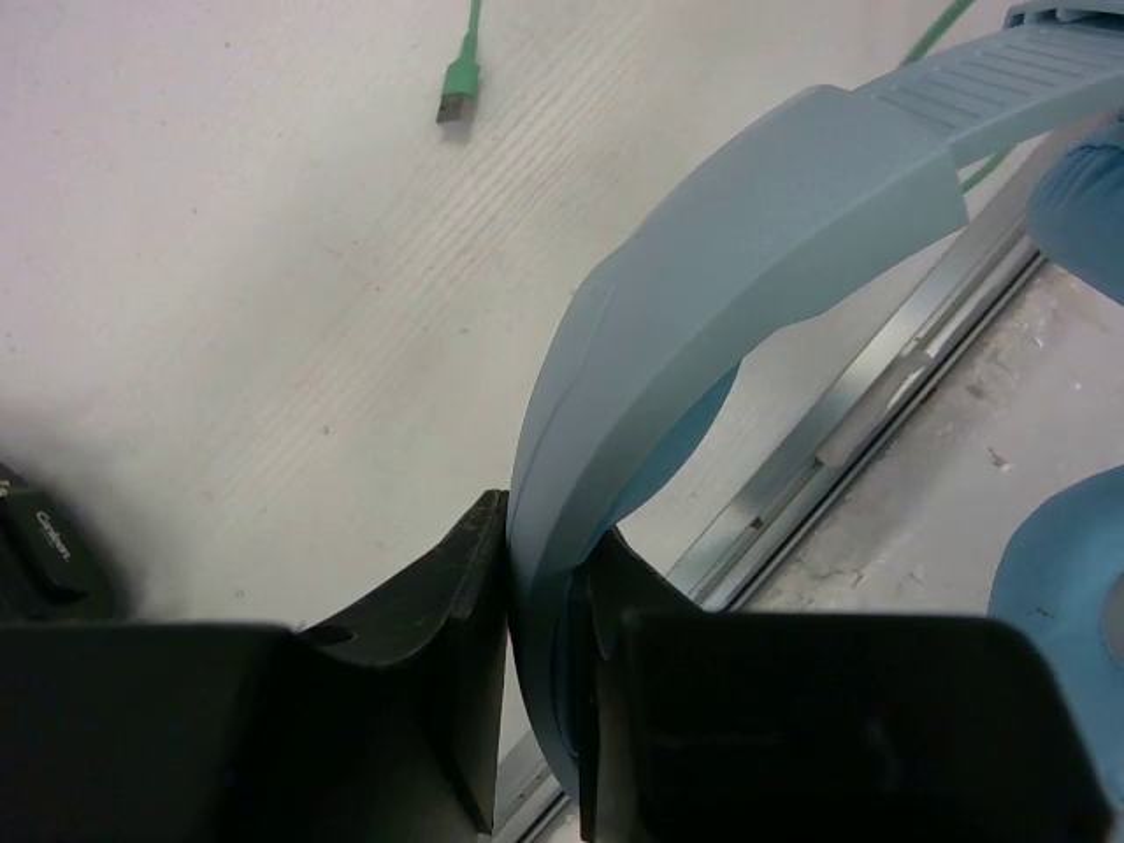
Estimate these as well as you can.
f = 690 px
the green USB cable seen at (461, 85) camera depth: 28.3cm.
